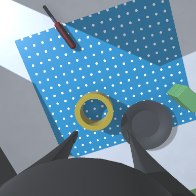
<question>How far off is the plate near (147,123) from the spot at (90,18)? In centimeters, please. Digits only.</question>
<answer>34.1</answer>
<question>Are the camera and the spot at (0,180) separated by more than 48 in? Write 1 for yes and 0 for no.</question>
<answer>0</answer>
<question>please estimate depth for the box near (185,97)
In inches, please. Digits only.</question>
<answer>15.1</answer>
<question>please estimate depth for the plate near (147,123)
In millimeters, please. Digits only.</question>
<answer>478</answer>
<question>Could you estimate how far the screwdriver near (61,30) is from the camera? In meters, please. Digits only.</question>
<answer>0.442</answer>
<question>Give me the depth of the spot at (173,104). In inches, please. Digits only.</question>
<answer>18.4</answer>
